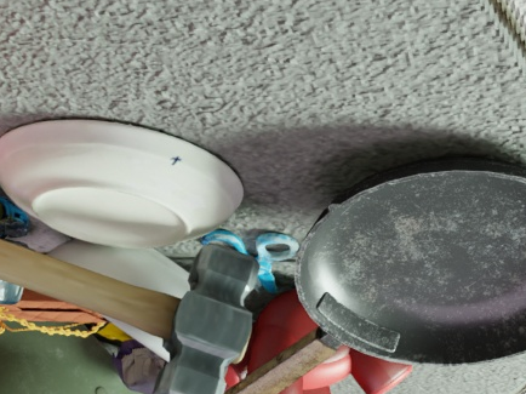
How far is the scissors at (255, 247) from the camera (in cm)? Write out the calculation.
Edges: (199, 240), (276, 280)
True span parallel to the image plane ≈ 7.3 cm
Apparent span = √((276 - 199)² + (280 - 240)²) = 87 px
Focal length ≈ 1110 px
Distance = focal length · true span / apparent span = 1110 · 7.3 / 87 = 93.1 cm
